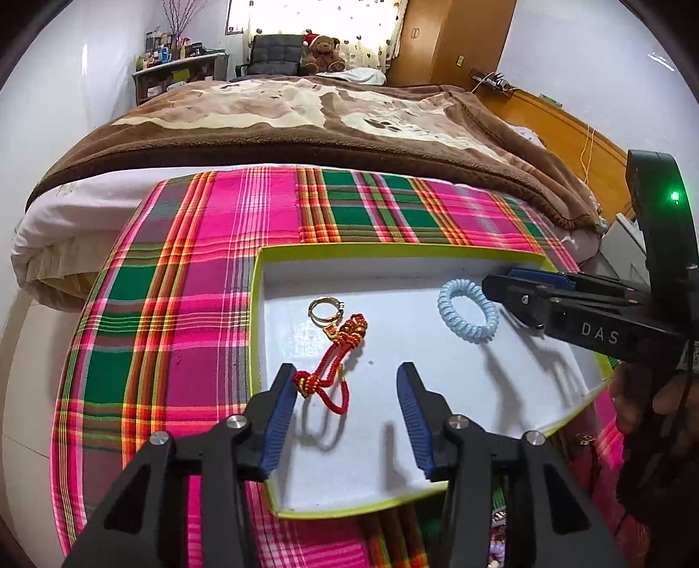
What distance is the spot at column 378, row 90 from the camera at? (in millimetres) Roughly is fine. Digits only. 1365
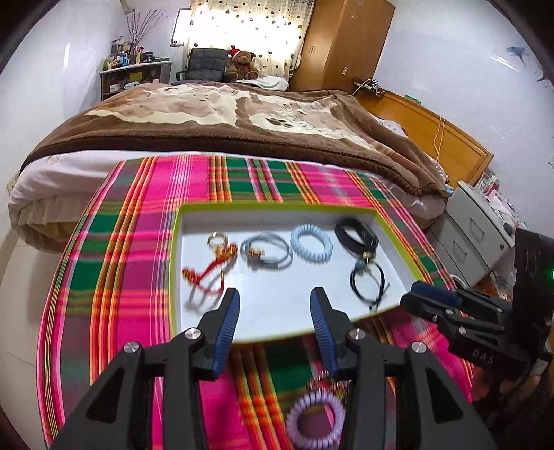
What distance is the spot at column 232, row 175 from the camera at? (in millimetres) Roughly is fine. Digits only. 330
